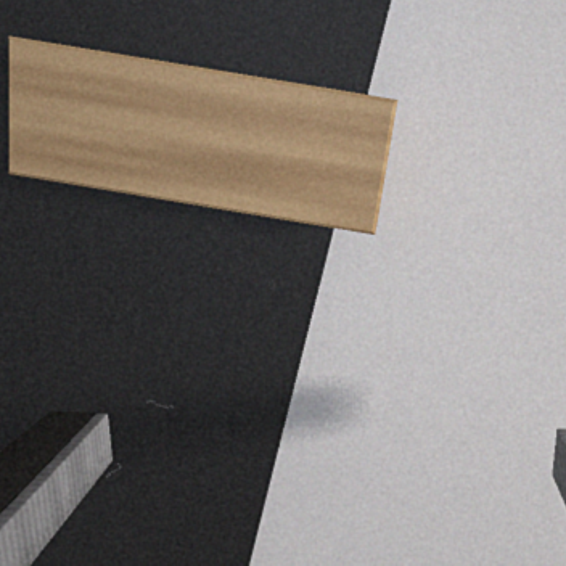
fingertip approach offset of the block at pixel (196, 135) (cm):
1.5
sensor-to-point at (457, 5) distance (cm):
11.9
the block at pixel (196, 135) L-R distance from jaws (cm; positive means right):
-2.6
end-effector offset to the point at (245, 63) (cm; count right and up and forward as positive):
[-1.9, +7.1, +2.9]
